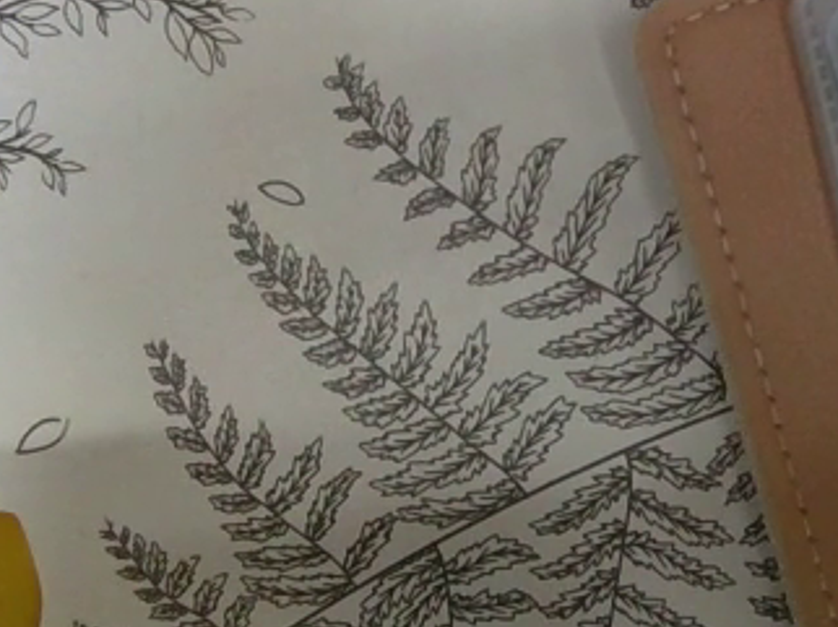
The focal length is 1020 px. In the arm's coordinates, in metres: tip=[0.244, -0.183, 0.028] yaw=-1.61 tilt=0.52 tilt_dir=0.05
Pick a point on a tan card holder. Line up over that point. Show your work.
Tan card holder: at (729, 89)
Where the gripper would land: (542, 508)
Error right in the image ≈ 0.020 m
Error up in the image ≈ 0.044 m
Image right, in the arm's axes = (cos(yaw), sin(yaw)) = (cos(-1.61), sin(-1.61)) = (-0.039, -0.999)
Image up, in the arm's axes = (-sin(yaw), cos(yaw)) = (0.999, -0.039)
Move = error right × image right + error up × image up = 0.020 × (-0.039, -0.999) + 0.044 × (0.999, -0.039) = (0.043, -0.022) m
Goal = tip + move = (0.244, -0.183) + (0.043, -0.022) = (0.287, -0.205) m
Distance to move = √(0.043² + (-0.022)²) = 0.048 m
Lined up to begin with (within 0.02 m)? 0.048 ≥ 0.02, so no
